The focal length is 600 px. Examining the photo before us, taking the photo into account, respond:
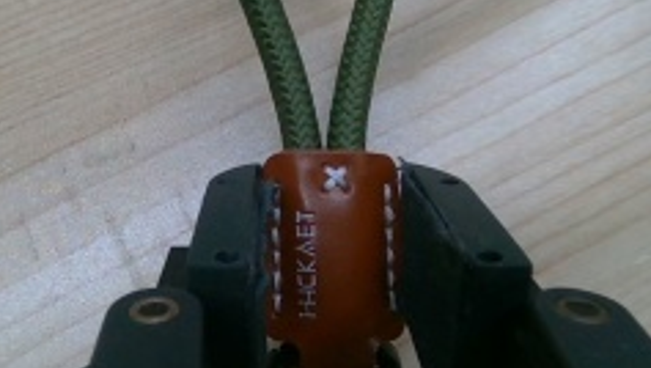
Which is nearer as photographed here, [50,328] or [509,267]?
[509,267]

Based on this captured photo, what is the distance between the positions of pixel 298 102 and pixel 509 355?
49 millimetres

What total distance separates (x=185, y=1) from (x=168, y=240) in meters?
0.06

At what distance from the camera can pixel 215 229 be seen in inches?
3.21

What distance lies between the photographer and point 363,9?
0.320 feet

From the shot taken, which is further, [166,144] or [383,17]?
[166,144]

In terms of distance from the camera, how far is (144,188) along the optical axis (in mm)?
134

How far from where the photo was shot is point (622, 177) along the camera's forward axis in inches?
5.61

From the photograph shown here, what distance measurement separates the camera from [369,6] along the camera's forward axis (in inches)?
3.84

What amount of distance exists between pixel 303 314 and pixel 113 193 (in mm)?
64

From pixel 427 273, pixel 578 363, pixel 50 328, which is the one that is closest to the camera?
pixel 578 363

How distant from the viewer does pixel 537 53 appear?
14.6 cm

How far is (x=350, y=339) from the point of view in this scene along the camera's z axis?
9.2 centimetres

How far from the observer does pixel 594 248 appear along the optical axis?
13.9 centimetres

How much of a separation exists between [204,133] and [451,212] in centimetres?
7.0

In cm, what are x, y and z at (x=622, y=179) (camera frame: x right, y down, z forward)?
(6.7, -0.1, 14.2)

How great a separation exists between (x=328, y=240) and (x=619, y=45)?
9.8 centimetres

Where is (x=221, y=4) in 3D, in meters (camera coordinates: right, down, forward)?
(-0.026, -0.044, 0.143)

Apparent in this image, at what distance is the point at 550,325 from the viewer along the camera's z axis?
71 mm

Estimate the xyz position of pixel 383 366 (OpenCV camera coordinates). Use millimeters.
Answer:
(9, 28, 94)

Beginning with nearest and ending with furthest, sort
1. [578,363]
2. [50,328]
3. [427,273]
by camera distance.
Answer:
[578,363]
[427,273]
[50,328]

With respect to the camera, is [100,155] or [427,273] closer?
[427,273]
